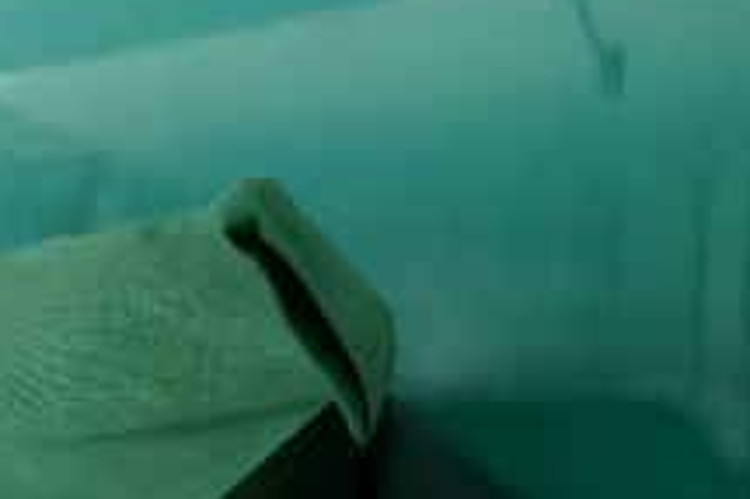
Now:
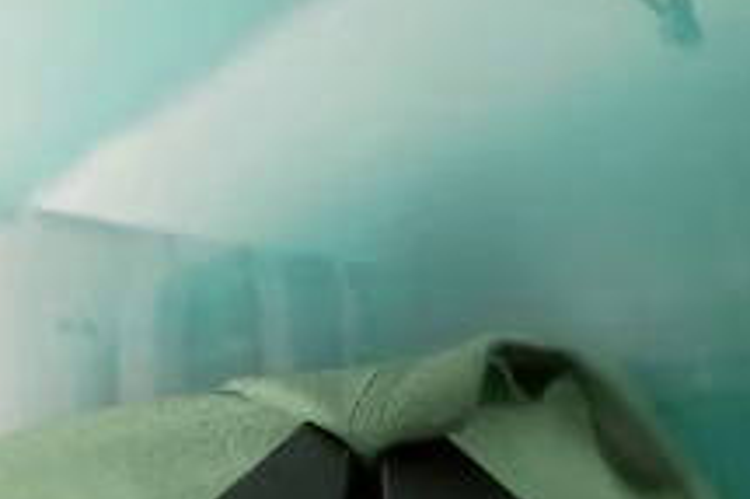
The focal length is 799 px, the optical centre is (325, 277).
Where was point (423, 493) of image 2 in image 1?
on the gripper
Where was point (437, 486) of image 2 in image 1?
on the gripper
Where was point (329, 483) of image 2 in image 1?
on the gripper
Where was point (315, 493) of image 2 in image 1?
on the gripper
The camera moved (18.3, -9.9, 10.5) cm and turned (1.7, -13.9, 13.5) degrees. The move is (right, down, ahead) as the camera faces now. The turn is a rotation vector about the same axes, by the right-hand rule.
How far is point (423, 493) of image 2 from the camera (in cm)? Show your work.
Match in image 1: it moves with the camera, so can't triangulate
Estimated depth: about 13.6 cm
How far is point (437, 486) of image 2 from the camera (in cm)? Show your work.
Match in image 1: it moves with the camera, so can't triangulate
Estimated depth: about 13.9 cm
